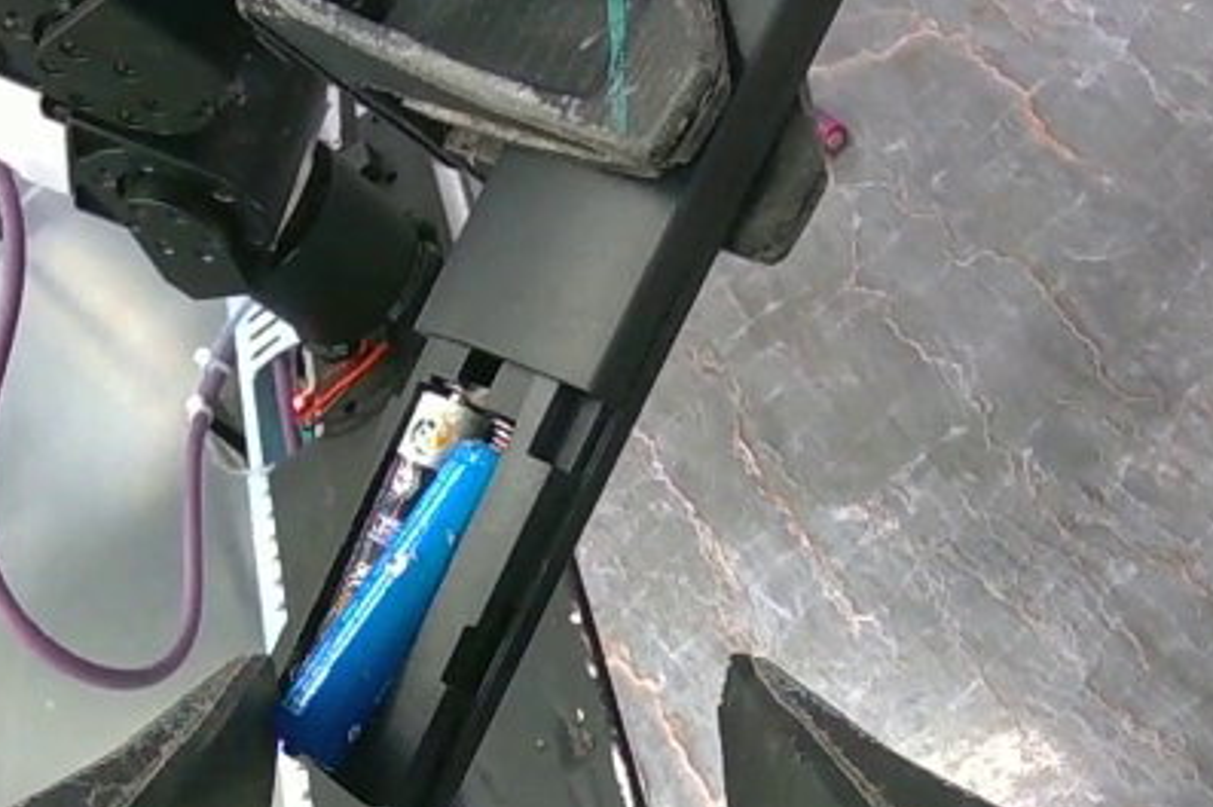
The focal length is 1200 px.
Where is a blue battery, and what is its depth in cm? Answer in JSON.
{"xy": [346, 680], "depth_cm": 13.9}
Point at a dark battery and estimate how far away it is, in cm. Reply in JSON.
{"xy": [447, 420], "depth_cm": 14.9}
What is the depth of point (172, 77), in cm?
29.6
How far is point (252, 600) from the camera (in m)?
0.464
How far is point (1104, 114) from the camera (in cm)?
33.6
